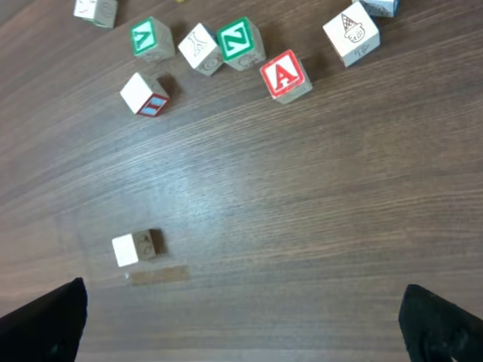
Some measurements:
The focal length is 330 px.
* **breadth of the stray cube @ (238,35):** 3.6 cm
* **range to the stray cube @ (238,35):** 27.6 cm
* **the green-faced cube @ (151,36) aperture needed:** 4.0 cm
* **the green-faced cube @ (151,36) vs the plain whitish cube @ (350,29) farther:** the green-faced cube
